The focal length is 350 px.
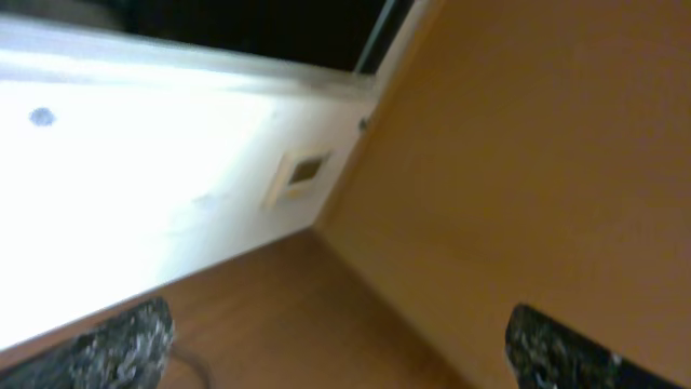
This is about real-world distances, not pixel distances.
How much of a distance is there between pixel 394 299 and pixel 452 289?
149mm

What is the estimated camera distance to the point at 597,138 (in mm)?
557

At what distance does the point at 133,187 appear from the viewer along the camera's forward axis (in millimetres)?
412

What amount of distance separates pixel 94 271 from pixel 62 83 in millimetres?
272

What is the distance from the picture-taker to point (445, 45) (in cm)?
66.5

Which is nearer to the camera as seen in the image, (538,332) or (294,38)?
(538,332)

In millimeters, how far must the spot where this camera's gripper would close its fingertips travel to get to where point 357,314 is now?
691

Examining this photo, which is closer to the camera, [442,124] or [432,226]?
[442,124]

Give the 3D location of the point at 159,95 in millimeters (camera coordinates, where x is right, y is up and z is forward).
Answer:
(-193, 103, 359)

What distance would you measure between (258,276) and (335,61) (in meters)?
0.449

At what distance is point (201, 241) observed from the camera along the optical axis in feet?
1.941

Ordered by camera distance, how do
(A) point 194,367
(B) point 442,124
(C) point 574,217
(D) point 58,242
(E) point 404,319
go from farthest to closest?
(E) point 404,319 → (B) point 442,124 → (C) point 574,217 → (A) point 194,367 → (D) point 58,242

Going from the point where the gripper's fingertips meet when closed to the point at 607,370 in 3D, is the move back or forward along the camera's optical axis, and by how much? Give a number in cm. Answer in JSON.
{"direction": "back", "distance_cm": 3.2}

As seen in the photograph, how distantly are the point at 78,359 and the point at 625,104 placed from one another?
2.257ft

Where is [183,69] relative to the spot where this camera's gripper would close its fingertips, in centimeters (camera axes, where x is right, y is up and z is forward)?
(-17.5, 17.0, 28.1)

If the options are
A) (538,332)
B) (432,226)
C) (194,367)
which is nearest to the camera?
(538,332)

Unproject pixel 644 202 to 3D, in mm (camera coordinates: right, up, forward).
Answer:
(461, -11, 537)

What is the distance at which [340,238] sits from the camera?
0.887m

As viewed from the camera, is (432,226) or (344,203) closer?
(432,226)

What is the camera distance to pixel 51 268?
15.83 inches

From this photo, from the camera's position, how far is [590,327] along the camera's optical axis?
0.607 metres

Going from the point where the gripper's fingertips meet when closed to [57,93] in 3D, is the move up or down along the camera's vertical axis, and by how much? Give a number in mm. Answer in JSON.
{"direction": "up", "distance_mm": 119}

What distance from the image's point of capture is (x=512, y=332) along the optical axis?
0.313ft

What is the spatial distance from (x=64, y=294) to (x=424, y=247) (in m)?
0.619

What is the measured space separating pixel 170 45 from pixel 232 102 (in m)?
0.090

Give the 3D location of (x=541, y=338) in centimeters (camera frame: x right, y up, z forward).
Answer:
(4.6, -3.4, 8.2)

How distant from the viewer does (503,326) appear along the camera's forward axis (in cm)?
69.4
